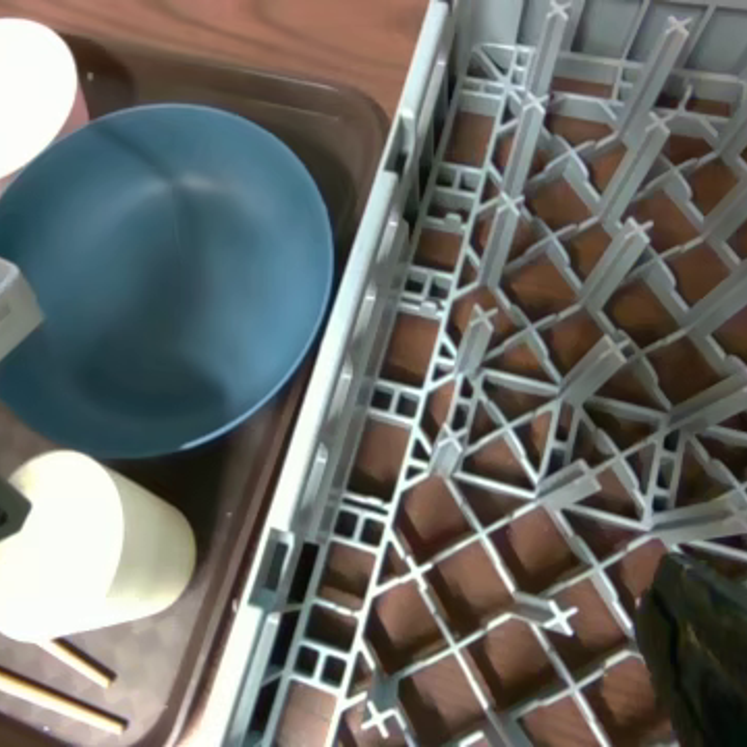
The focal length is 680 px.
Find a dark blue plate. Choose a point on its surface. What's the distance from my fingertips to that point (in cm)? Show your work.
Where the fingertips would meet: at (297, 617), depth ≈ 9.5 cm
Dark blue plate: at (160, 270), depth ≈ 40.5 cm
Forward = object depth − fingertip depth = 40.5 − 9.5 = 31.0 cm
Right of the fingertips ≈ -8.3 cm
Down from the fingertips ≈ -9.5 cm
Straight-line distance = √(forward² + right² + down²) = √(31.0² + (-8.3)² + (-9.5)²) = 33.5 cm
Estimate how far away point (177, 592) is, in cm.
33.6
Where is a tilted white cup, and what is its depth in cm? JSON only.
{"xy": [88, 550], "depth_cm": 26.7}
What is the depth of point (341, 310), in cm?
28.2
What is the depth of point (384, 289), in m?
0.329
